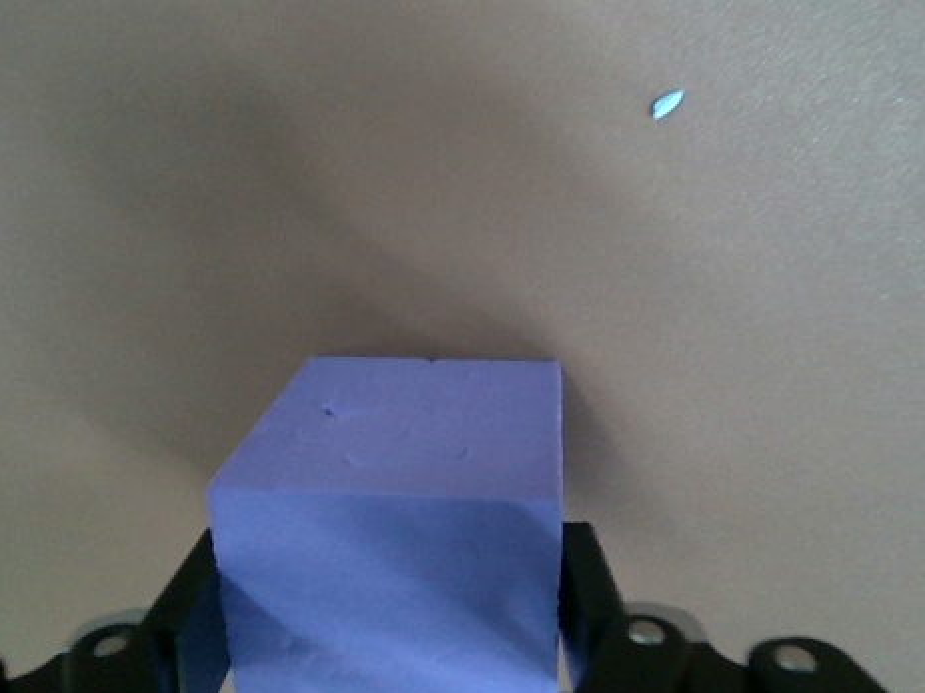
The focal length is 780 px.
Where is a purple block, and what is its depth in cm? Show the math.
Location: (386, 510)
Endpoints: (216, 555), (560, 555)
Size in pixels = 560 − 216 = 344 px
Real size ≈ 5.5 cm
Distance from the camera = focal length × real size / size in pixels = 780 × 5.5 / 344 = 12.5 cm
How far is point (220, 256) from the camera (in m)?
0.176
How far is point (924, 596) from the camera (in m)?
0.178
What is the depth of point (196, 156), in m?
0.170
